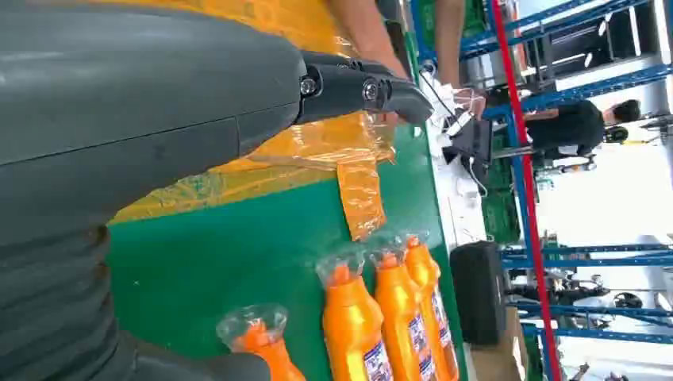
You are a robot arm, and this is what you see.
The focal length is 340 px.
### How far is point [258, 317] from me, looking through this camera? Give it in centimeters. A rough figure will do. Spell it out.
thirty-one centimetres

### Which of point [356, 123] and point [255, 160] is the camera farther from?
point [356, 123]

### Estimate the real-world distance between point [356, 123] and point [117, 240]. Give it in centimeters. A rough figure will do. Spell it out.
thirty-eight centimetres

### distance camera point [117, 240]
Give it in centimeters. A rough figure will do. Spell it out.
twenty-four centimetres

